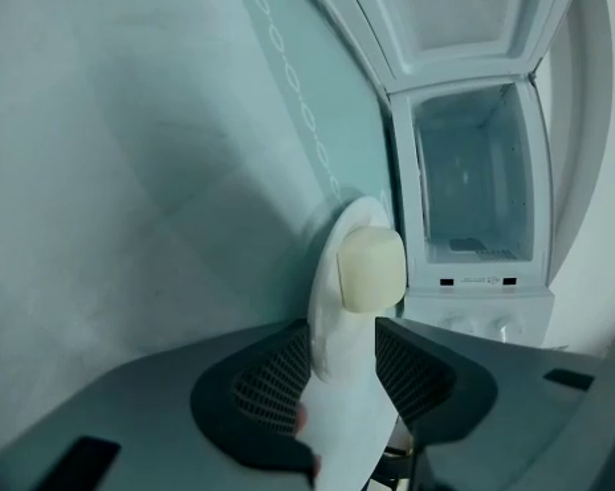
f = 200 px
(1) please estimate depth for pixel 513,139
In millimetres, please. Answer in a sentence.
Solution: Pixel 513,139 appears at a camera distance of 200 millimeters.
(2) Does the food at 370,270 appear deeper in the image than pixel 373,204?
Solution: no
(3) Looking at this photo, is pixel 313,86 farther from the camera than pixel 431,109?
Solution: no
(4) Pixel 420,320: more than 600 millimeters from the lens or not?
Solution: no
(5) How far does pixel 508,131 lie from the point of view of this shot in millimetres? Answer in a sentence.
Solution: The camera sees pixel 508,131 at a depth of 213 millimeters.
(6) how far away is pixel 313,86 from the food at 370,270
In millimetres, please. Answer in a sentence.
Solution: The distance of the food at 370,270 from pixel 313,86 is about 141 millimeters.
